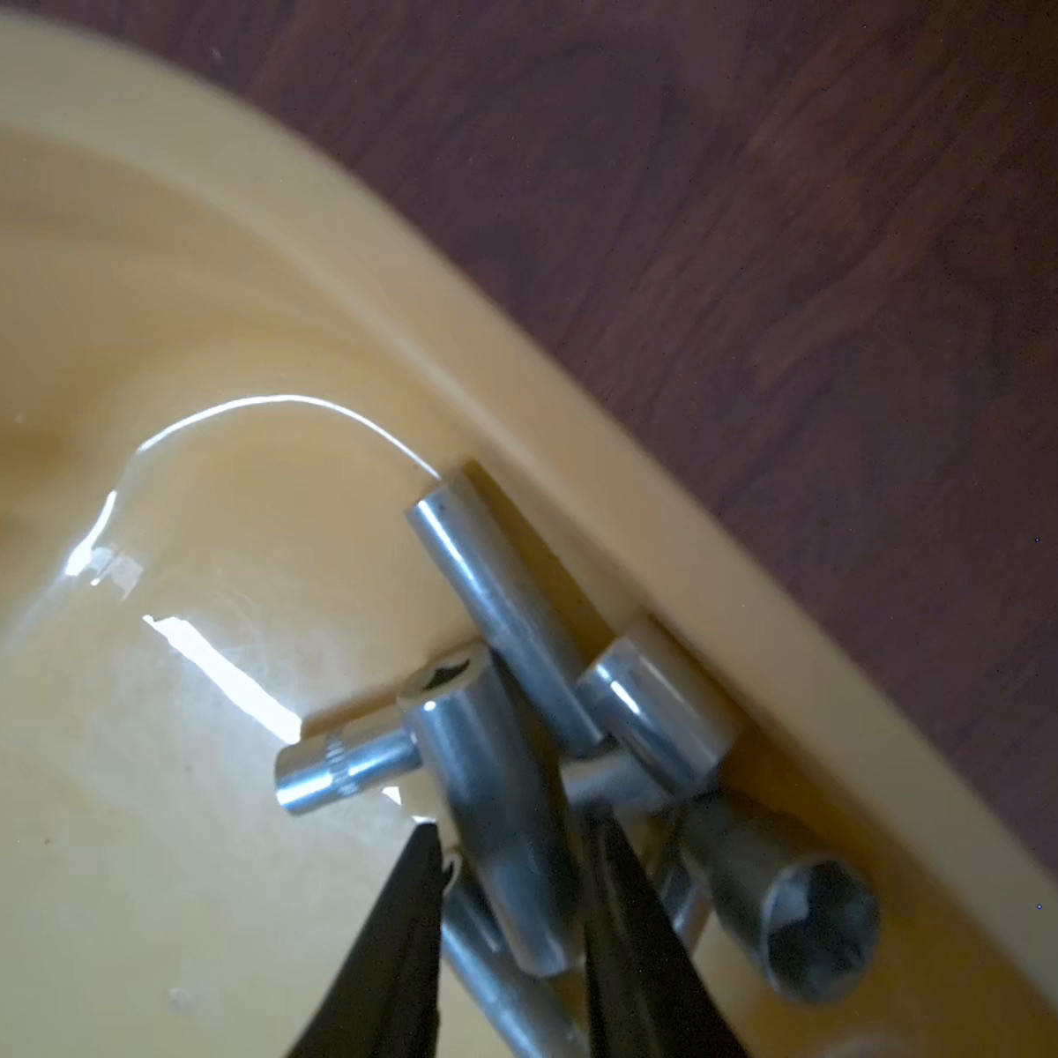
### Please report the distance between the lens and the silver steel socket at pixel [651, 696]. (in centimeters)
9.1 cm

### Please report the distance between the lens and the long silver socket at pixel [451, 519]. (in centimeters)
9.0 cm

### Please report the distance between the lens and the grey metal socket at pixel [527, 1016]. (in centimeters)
10.1 cm

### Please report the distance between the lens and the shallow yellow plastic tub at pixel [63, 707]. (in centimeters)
10.3 cm

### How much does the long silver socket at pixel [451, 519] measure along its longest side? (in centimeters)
4.6 cm

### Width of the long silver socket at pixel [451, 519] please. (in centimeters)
1.1 cm

